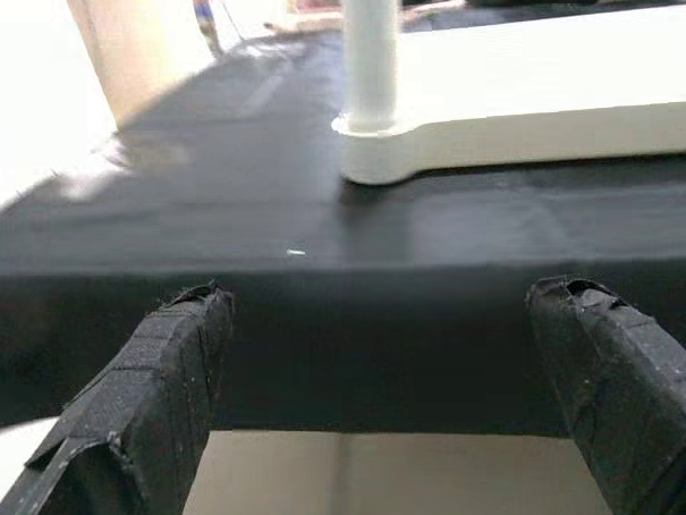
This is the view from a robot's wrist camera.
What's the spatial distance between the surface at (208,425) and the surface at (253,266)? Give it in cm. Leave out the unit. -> 17.8
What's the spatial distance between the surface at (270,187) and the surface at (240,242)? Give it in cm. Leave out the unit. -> 8.0
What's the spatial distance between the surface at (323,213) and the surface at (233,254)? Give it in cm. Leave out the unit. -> 6.6
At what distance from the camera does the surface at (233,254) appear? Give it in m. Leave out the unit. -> 0.275
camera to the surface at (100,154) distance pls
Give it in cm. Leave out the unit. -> 47.1
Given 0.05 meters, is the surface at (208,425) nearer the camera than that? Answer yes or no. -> No.
